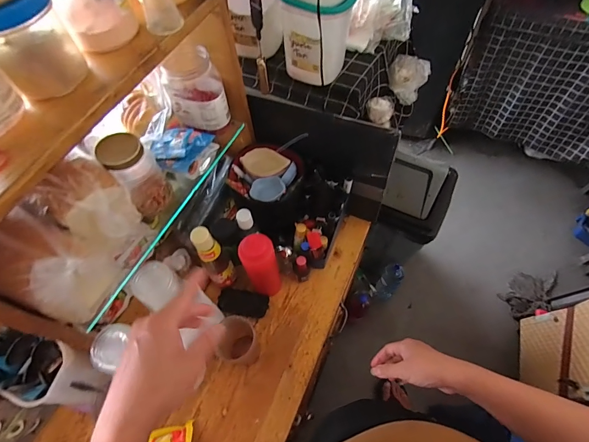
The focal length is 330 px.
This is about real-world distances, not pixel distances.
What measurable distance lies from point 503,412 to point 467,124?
71.48 inches

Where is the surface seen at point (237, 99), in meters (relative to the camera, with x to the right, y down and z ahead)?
(-0.109, -0.232, 0.636)

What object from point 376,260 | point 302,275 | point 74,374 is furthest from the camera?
point 376,260

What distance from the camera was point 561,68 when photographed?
4.941 ft

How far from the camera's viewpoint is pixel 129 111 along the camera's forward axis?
60.9cm

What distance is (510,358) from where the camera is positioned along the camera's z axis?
1389 millimetres

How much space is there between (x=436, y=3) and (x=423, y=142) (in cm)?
73.4

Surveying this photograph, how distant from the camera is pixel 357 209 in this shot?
0.849 m

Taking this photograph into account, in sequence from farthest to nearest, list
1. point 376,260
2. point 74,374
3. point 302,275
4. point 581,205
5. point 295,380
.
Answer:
point 581,205 → point 376,260 → point 302,275 → point 295,380 → point 74,374

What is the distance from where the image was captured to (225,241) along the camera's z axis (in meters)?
0.725

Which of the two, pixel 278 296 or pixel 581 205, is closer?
pixel 278 296

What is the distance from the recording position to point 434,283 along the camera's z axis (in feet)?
5.837

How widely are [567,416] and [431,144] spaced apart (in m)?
1.810

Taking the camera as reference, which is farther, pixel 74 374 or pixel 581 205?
pixel 581 205

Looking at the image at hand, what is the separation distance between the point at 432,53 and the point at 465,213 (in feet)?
2.743

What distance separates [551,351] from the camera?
47.10 inches

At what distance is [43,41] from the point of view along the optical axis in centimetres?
33.9

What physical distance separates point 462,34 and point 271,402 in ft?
5.745

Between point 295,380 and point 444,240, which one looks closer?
point 295,380

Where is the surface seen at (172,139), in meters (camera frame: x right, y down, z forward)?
(-0.223, -0.149, 0.604)

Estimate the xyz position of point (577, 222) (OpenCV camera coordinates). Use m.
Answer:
(1.404, 0.010, 1.648)

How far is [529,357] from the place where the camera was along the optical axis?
129.7 cm

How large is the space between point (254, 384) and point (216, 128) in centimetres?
50.7
